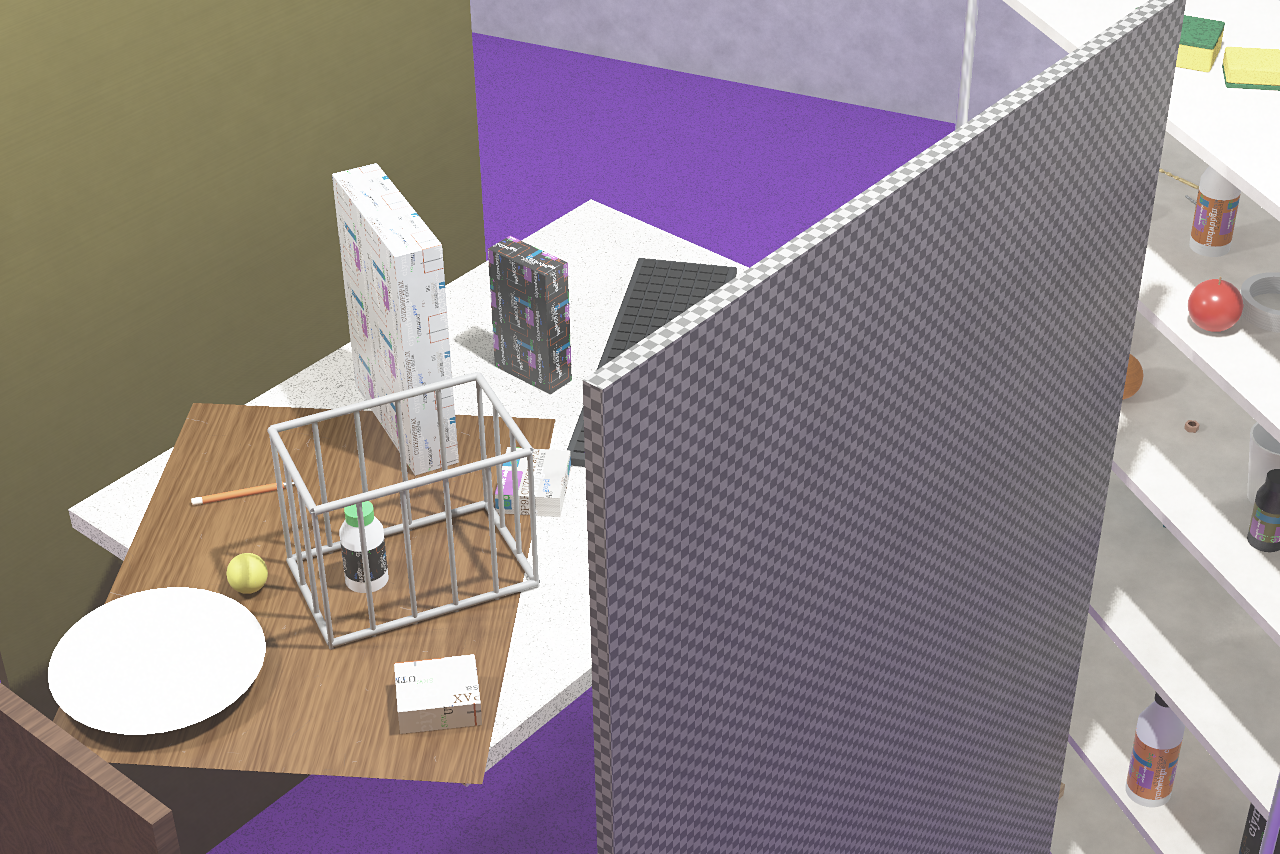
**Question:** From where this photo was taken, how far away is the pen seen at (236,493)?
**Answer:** Around 2.32 m

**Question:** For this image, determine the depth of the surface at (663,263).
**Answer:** Around 2.68 m

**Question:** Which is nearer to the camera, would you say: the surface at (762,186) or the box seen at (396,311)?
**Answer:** The box seen at (396,311)

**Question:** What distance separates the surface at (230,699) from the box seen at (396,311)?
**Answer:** Around 0.46 m

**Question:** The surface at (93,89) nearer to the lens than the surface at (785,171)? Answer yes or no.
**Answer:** Yes

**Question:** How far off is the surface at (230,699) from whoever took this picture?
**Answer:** Around 2.04 m

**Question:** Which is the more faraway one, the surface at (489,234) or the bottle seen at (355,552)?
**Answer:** The surface at (489,234)

